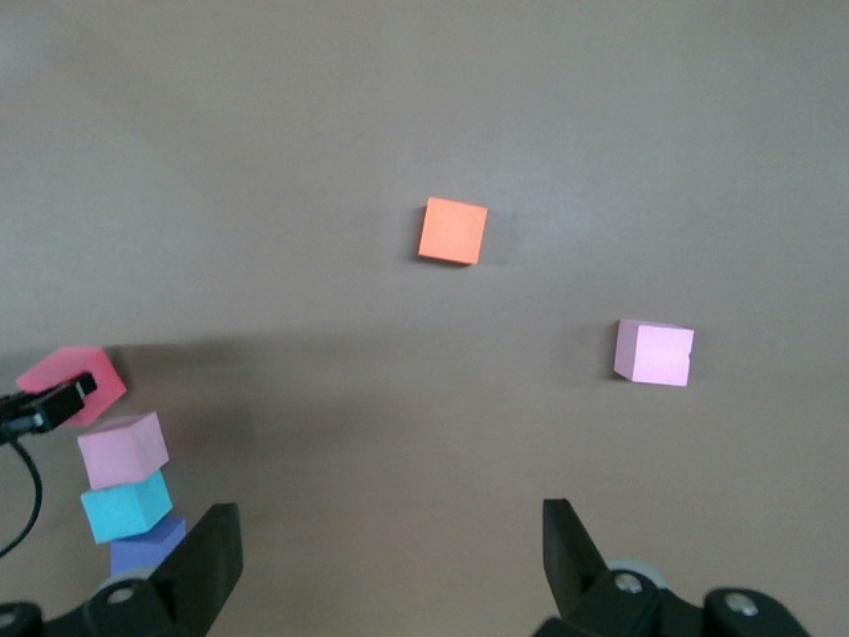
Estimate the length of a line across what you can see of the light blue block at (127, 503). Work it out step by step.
Real span ≈ 5.7 cm
Edge pixels: (122, 485), (136, 534)
Apparent span = √((136 − 122)² + (534 − 485)²) = 51 px
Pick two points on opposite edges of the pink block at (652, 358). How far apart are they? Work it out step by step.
Real span ≈ 6.2 cm
Edge pixels: (650, 382), (657, 324)
Apparent span = √((657 − 650)² + (382 − 324)²) = 58 px
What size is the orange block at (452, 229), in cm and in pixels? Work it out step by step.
Real span ≈ 6.2 cm
Edge pixels: (447, 261), (458, 202)
Apparent span = √((458 − 447)² + (261 − 202)²) = 60 px
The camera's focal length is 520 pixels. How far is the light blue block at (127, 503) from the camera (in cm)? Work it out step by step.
Distance from the camera = focal length × real span ÷ apparent span = 520 × 5.7 ÷ 51 = 58.1 cm
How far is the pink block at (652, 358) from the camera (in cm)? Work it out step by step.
Distance from the camera = focal length × real span ÷ apparent span = 520 × 6.2 ÷ 58 = 55.6 cm
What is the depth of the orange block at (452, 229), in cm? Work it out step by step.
Distance from the camera = focal length × real span ÷ apparent span = 520 × 6.2 ÷ 60 = 53.7 cm
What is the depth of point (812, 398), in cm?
61.0
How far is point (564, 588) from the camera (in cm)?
12.7
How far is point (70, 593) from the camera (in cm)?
64.6
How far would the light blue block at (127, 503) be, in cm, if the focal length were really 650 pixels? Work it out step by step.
Distance from the camera = focal length × real span ÷ apparent span = 650 × 5.7 ÷ 51 = 72.6 cm
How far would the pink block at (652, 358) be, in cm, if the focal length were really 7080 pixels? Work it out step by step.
Distance from the camera = focal length × real span ÷ apparent span = 7080 × 6.2 ÷ 58 = 756.8 cm
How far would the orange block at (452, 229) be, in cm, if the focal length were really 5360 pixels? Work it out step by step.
Distance from the camera = focal length × real span ÷ apparent span = 5360 × 6.2 ÷ 60 = 553.9 cm
